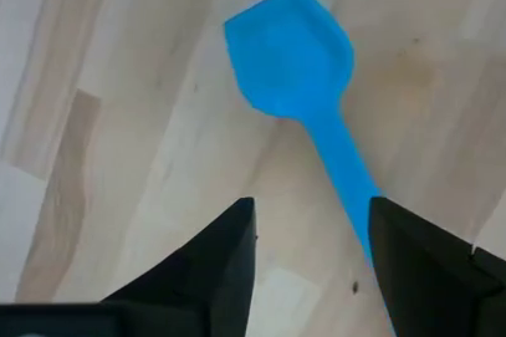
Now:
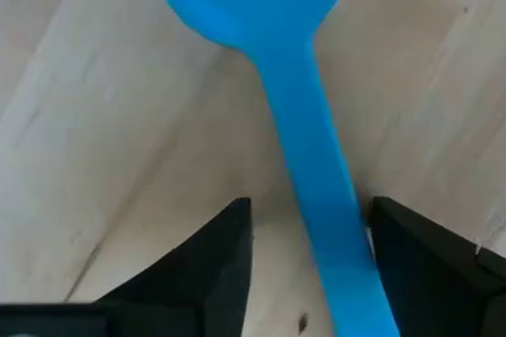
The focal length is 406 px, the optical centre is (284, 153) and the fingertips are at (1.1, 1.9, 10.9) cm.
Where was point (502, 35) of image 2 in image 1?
[471, 80]
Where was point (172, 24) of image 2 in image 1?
[245, 108]
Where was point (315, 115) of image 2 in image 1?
[347, 154]
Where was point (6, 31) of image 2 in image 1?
[147, 119]
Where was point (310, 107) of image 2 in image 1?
[343, 150]
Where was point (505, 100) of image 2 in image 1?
[478, 123]
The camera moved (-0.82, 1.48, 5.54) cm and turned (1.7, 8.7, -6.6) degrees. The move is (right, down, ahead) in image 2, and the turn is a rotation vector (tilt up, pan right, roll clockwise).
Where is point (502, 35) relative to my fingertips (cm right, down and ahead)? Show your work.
In image 1: (471, 80)
Lens distortion: small
Corrected for the turn = (471, 80) rotated by (-1.7, -8.7, 6.6) degrees = (406, 113)
Parallax in x = 406 − 502 = -96 px
Pixels from centre = 406 − 284 = 122 px
Depth = (focal length × move right − pixels from centre × move ahead) ÷ parallax = (406 × (-0.82) − 122 × 5.54) ÷ (-96) = (-332.92 − 675.88) ÷ (-96) = -1008.8 ÷ (-96) = 10.5 cm
Right of the camera = (x − centre x) × depth ÷ focal length = (502 − 284) × 10.5 ÷ 406 = 5.6 cm
Down from the camera = (y − centre y) × depth ÷ focal length = (35 − 153) × 10.5 ÷ 406 = -3.1 cm
From the fingertips = (right, down, depth) − fingertips = (5.6, -3.1, 10.5) − (1.1, 1.9, 10.9) = (4.5, -5.0, -0.4) cm
Between the fingers? no
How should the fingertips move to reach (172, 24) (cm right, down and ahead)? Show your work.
In image 1: (245, 108)
Lens distortion: small
Corrected for the turn = (245, 108) rotated by (-1.7, -8.7, 6.6) degrees = (187, 111)
Parallax in y = 111 − 24 = 87 px
Pixels from centre = 111 − 153 = -42 px
Depth = (focal length × move down − pixels from centre × move ahead) ÷ parallax = (406 × 1.48 − (-42) × 5.54) ÷ 87 = (600.88 − (-232.68)) ÷ 87 = 833.56 ÷ 87 = 9.6 cm
Right of the camera = (x − centre x) × depth ÷ focal length = (172 − 284) × 9.6 ÷ 406 = -2.6 cm
Down from the camera = (y − centre y) × depth ÷ focal length = (24 − 153) × 9.6 ÷ 406 = -3.1 cm
From the fingertips = (right, down, depth) − fingertips = (-2.6, -3.1, 9.6) − (1.1, 1.9, 10.9) = (-3.7, -5.0, -1.3) cm
Between the fingers? no
